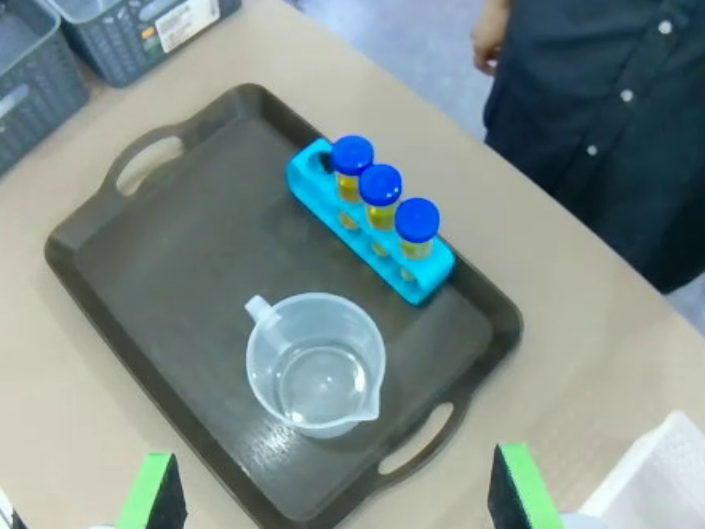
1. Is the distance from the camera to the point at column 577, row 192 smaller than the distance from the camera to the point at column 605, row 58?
no
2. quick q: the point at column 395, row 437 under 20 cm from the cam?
no
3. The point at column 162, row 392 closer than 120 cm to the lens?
yes
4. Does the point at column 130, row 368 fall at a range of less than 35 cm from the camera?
no
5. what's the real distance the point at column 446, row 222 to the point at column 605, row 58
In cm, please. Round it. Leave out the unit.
24
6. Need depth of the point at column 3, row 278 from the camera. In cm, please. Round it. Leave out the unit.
54
